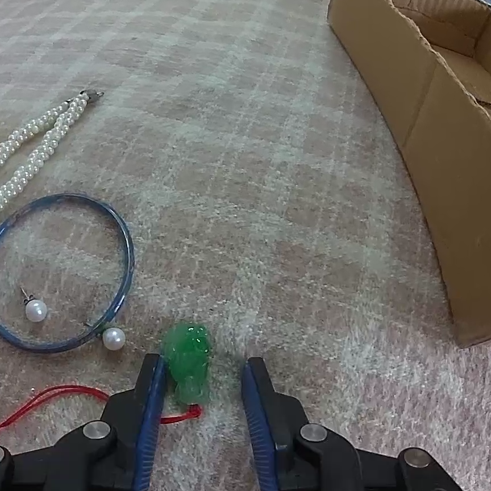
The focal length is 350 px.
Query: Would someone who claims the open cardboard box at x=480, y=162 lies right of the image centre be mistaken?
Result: No.
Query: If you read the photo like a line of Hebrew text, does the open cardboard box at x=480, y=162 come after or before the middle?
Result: Before.
